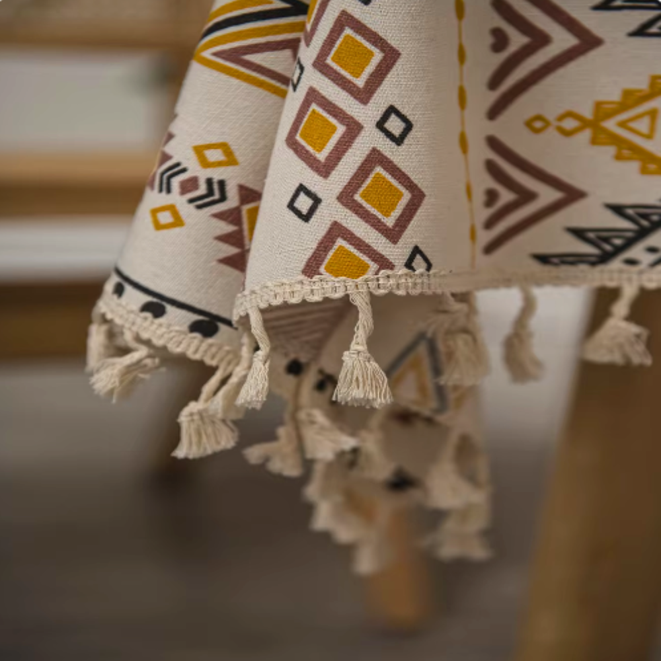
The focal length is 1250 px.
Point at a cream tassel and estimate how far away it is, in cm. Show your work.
Position in the image: (362, 364)
Edge pixels: (359, 291), (363, 405)
Span in pixels = sqrt((363 - 359)**2 + (405 - 291)**2) = 114 px
Real span ~ 5.3 cm
Depth = focal length * real span / span in pixels = 1250 * 5.3 / 114 = 58.1 cm
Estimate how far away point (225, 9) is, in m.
0.618
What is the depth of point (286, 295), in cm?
58.6
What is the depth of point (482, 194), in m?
0.659
